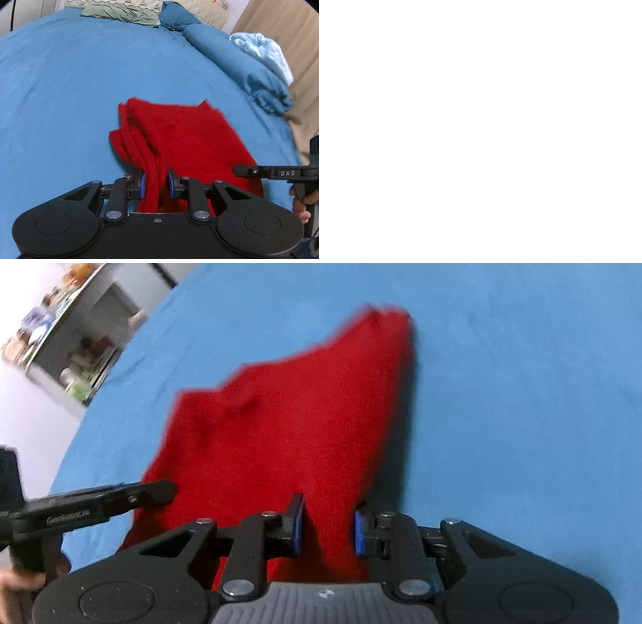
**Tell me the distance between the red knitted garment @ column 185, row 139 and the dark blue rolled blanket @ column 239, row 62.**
63.9 cm

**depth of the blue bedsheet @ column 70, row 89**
23.2 cm

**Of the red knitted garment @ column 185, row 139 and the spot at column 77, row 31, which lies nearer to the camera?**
the red knitted garment @ column 185, row 139

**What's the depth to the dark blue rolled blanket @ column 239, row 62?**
57.0 cm

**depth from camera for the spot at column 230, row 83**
58.3 cm

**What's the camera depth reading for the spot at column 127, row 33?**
61.3 cm

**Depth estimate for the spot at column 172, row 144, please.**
18.6 cm

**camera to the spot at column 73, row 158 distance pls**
16.2 cm

